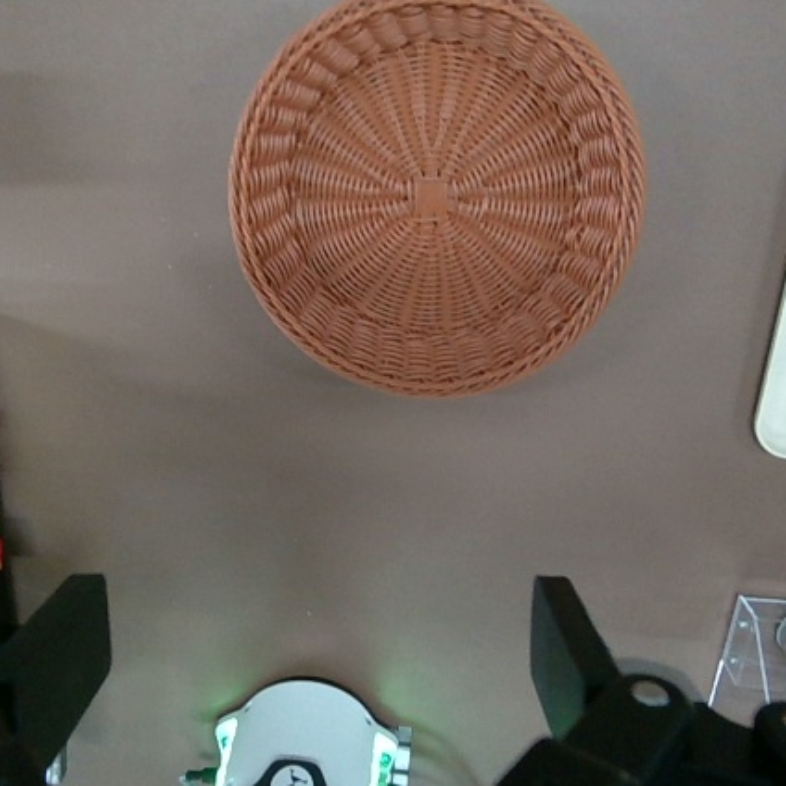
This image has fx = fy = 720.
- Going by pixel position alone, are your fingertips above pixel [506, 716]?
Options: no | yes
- yes
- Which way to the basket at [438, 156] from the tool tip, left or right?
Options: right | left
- right
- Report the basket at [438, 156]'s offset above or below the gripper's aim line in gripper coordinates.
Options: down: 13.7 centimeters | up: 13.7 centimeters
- up: 13.7 centimeters
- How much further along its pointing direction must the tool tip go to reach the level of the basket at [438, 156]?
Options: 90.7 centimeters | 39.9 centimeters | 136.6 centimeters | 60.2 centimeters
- 39.9 centimeters
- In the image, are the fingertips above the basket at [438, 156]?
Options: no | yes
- no
